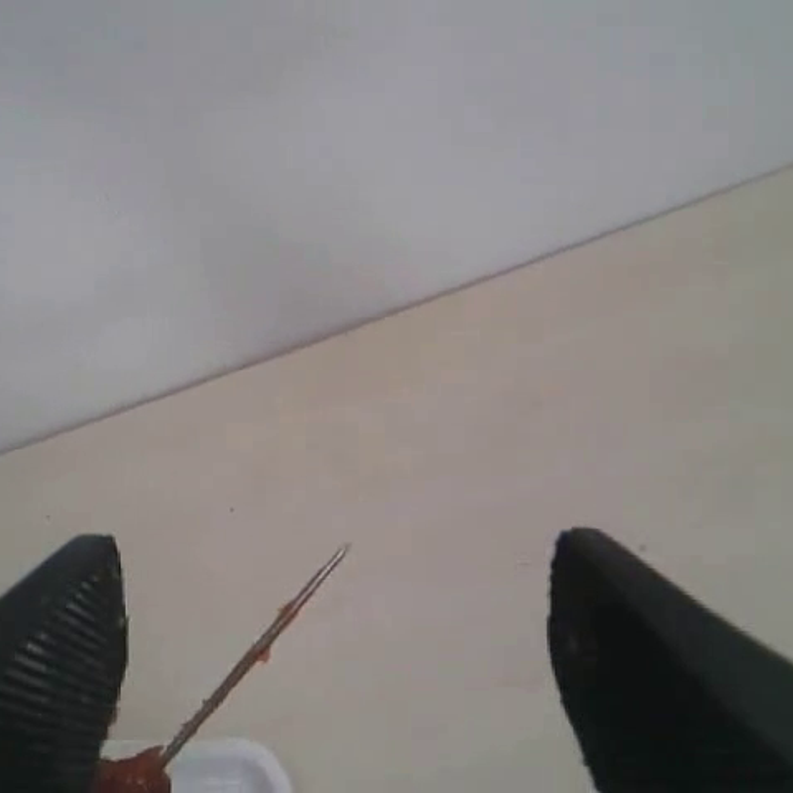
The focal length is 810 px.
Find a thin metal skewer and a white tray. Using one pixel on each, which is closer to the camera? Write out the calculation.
Thin metal skewer: at (293, 607), depth ≈ 37.1 cm
White tray: at (230, 764), depth ≈ 33.6 cm
Comparison: 33.6 < 37.1
Answer: white tray
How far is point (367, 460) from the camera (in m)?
0.401
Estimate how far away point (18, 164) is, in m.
0.371
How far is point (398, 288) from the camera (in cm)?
43.8
